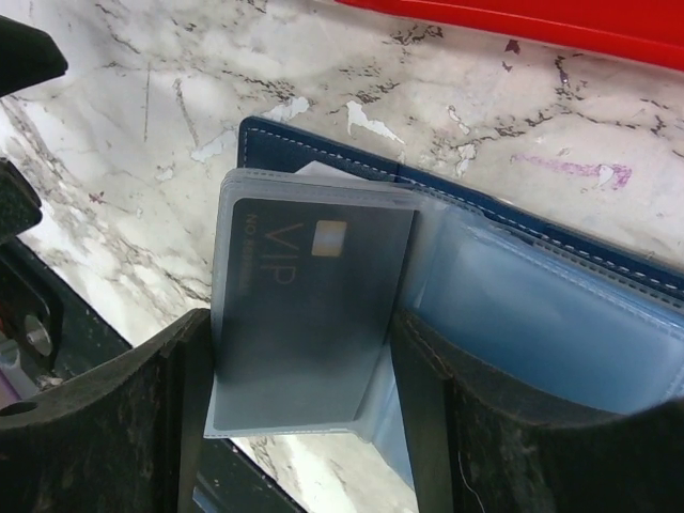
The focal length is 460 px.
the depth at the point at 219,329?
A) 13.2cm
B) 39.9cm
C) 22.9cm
A) 13.2cm
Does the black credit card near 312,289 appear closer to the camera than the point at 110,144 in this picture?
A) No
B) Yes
B) Yes
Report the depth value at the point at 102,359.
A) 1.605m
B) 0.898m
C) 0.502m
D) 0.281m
D) 0.281m
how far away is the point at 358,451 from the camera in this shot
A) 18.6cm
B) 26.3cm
A) 18.6cm
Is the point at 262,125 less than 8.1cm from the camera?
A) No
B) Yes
A) No
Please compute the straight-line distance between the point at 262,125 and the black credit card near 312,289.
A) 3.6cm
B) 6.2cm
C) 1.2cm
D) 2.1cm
B) 6.2cm
